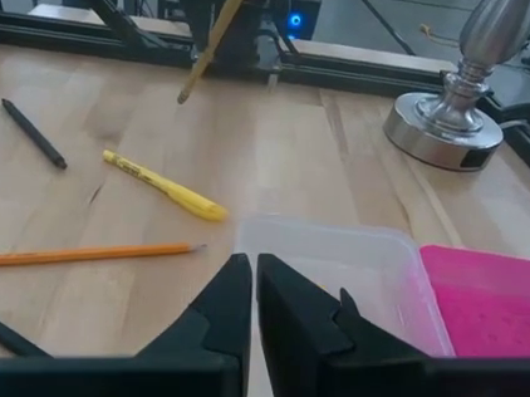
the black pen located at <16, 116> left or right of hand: left
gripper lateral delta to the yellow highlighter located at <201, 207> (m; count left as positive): 0.026
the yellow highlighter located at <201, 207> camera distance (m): 0.347
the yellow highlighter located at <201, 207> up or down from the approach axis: down
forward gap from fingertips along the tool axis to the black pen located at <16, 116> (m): 0.332
